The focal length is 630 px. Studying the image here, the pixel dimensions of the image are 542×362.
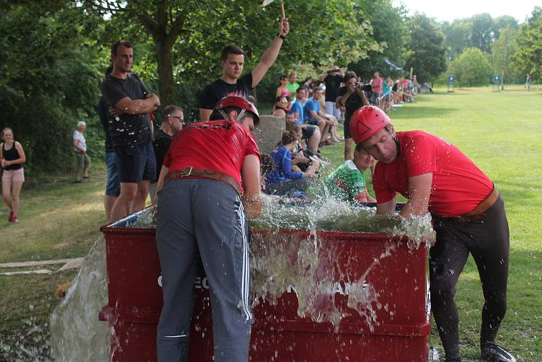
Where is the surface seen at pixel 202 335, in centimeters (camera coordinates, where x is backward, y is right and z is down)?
(-388, -42, 95)

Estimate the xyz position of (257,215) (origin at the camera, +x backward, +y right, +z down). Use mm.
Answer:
(-3955, -83, 219)

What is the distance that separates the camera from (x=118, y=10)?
1212 cm

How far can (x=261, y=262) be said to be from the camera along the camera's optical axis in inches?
151

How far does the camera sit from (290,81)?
20.8 meters

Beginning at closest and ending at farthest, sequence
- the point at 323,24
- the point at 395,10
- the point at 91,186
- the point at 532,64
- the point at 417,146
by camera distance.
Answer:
the point at 417,146
the point at 323,24
the point at 91,186
the point at 395,10
the point at 532,64

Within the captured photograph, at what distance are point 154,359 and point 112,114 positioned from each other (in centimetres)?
353

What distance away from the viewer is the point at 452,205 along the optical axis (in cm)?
417

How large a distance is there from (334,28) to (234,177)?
1002 cm

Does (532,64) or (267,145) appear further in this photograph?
(532,64)

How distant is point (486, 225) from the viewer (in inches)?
166

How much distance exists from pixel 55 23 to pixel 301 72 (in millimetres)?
16444

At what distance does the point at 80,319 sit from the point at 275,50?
3.52 m

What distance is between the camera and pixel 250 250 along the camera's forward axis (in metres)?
3.84

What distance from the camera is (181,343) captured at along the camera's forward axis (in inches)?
144

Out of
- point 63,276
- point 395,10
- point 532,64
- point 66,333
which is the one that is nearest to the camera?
point 66,333

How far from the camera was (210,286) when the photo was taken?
3551mm

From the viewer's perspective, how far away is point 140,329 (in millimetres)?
3939

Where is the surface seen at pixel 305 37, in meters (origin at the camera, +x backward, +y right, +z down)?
(-12.23, 0.68, -2.78)

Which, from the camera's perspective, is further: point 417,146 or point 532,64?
point 532,64

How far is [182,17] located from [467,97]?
168 feet

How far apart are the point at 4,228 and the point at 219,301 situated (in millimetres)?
8611

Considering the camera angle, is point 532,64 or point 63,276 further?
point 532,64
